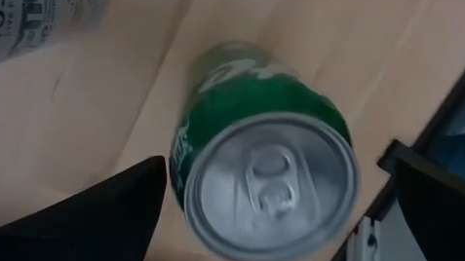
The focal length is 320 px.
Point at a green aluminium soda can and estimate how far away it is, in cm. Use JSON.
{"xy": [265, 171], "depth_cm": 9.2}
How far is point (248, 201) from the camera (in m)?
0.094
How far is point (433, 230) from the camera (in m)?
0.087
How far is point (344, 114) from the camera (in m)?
0.235
